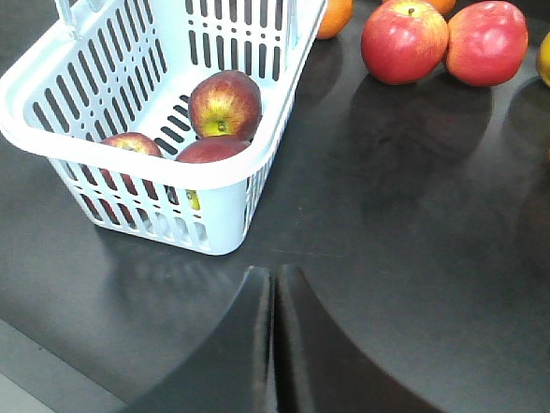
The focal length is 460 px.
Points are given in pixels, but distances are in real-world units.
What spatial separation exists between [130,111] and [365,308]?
1.022 ft

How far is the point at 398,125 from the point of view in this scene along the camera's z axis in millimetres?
529

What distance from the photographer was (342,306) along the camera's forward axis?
0.40 metres

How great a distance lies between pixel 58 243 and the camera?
41.6 cm

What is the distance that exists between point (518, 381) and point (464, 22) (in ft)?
1.10

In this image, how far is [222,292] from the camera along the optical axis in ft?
1.30

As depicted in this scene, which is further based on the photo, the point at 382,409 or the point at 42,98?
the point at 42,98

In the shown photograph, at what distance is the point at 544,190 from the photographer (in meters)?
0.48

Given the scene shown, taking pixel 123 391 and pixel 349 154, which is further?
pixel 349 154

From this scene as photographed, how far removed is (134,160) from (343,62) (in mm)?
384

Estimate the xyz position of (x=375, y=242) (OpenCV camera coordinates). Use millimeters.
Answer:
(92, 33, 433)

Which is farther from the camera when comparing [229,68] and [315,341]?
[229,68]

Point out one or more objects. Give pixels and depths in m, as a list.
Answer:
- basket (28, 136): 0.297 m

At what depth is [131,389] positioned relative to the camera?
34.9cm

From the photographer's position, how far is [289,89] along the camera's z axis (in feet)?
1.07

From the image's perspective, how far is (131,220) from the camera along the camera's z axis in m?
0.40

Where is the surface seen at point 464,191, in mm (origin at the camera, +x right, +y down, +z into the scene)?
(191, -15, 477)
